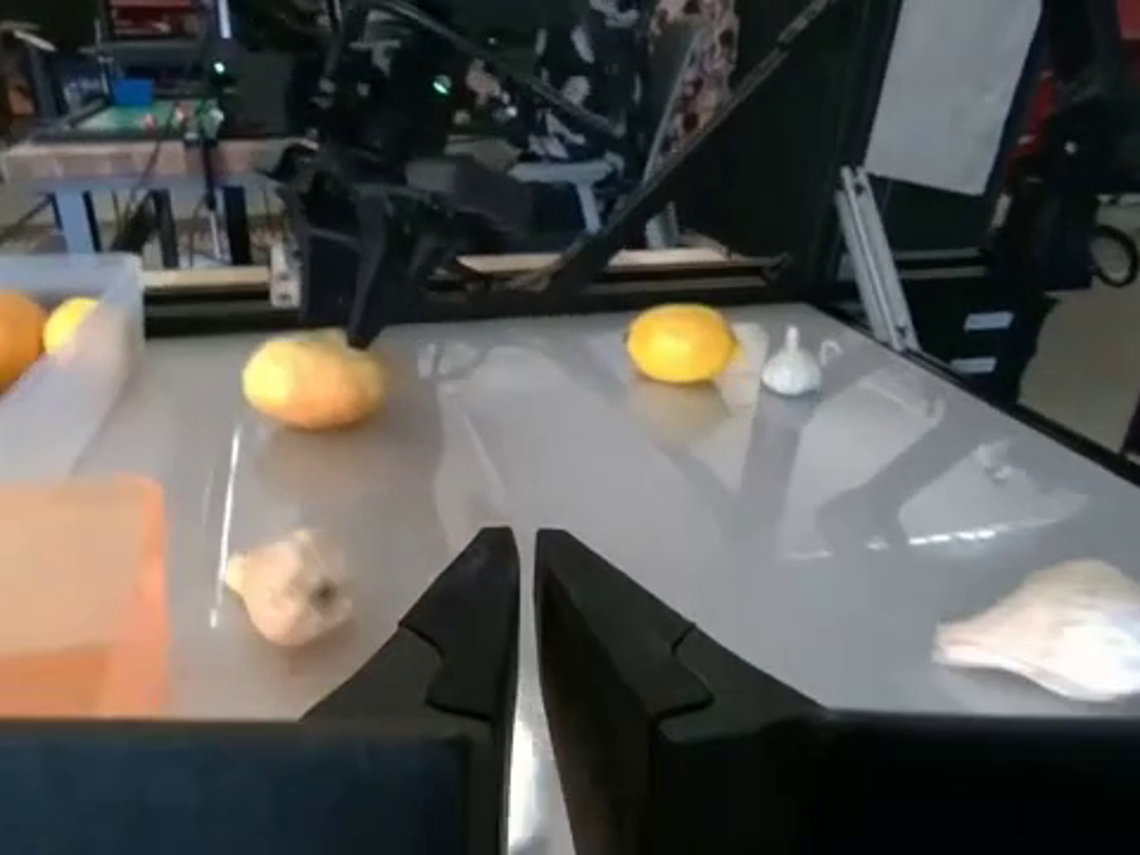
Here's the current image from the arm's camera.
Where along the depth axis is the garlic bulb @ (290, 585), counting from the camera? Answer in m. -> 0.264 m.
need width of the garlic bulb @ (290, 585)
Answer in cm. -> 3.9 cm.
